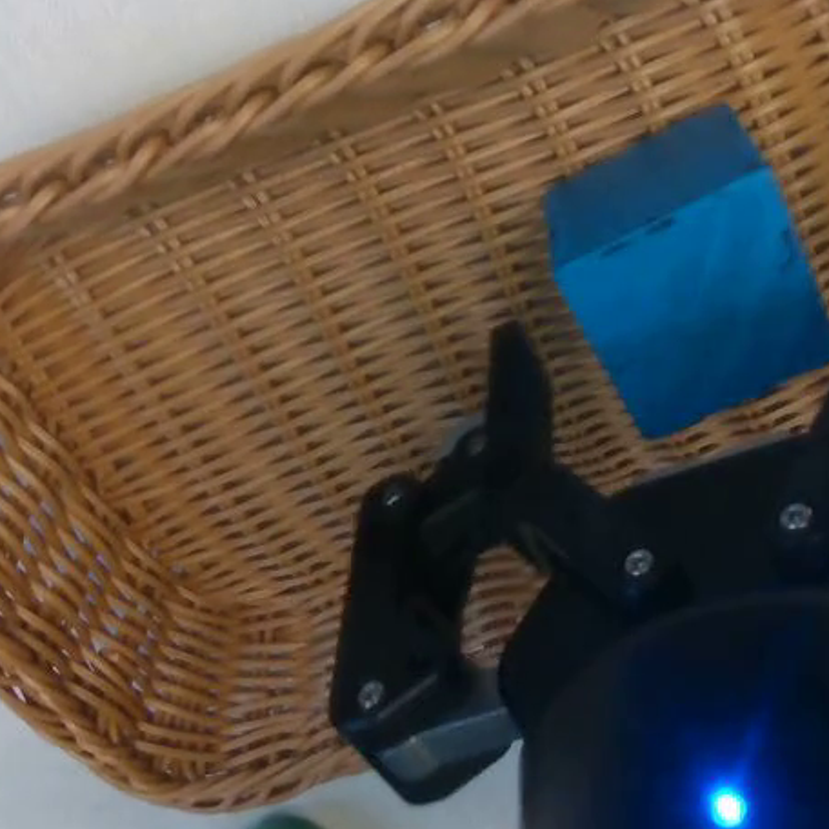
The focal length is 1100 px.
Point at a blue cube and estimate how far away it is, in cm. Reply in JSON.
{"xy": [693, 269], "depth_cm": 23.8}
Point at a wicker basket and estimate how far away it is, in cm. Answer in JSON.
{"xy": [229, 375], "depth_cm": 30.8}
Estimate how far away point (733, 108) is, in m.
0.273
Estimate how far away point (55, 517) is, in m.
0.313
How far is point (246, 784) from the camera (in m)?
0.327
